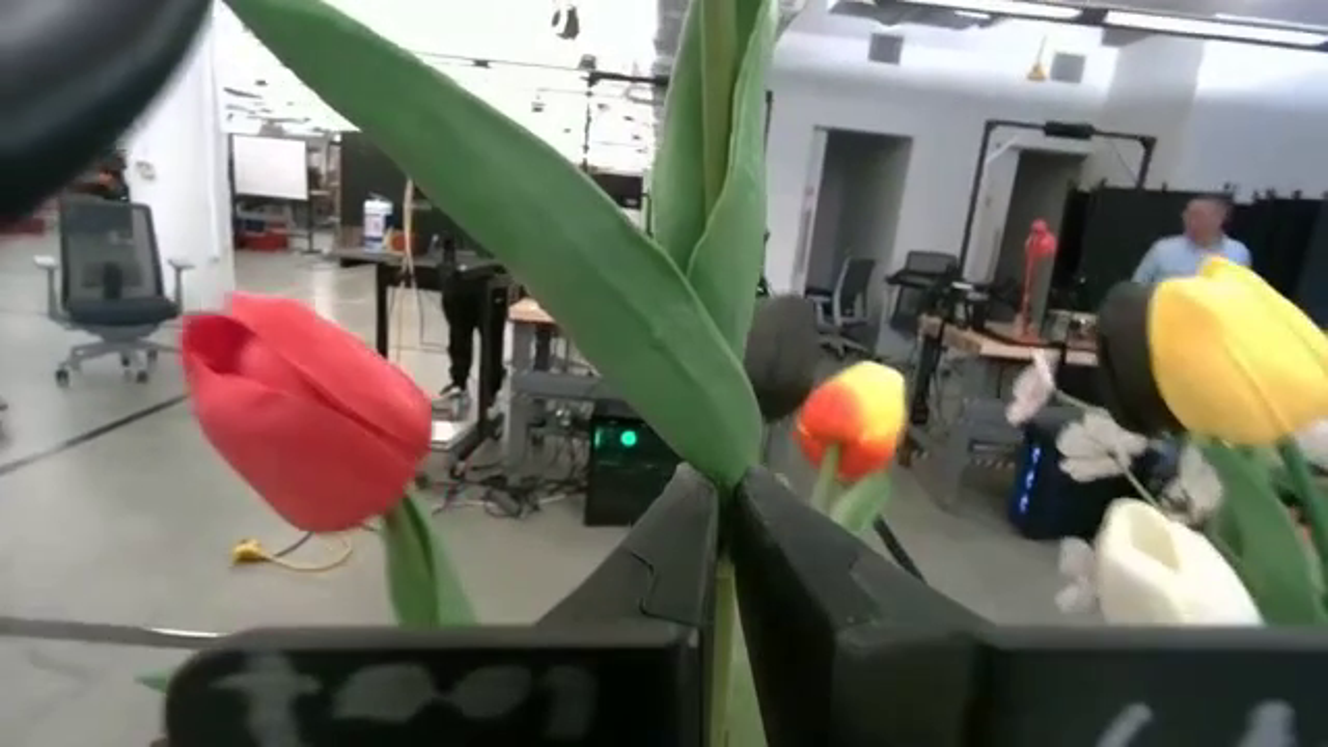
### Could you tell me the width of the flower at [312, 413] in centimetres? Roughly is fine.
3 centimeters

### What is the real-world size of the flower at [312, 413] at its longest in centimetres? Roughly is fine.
5 centimeters

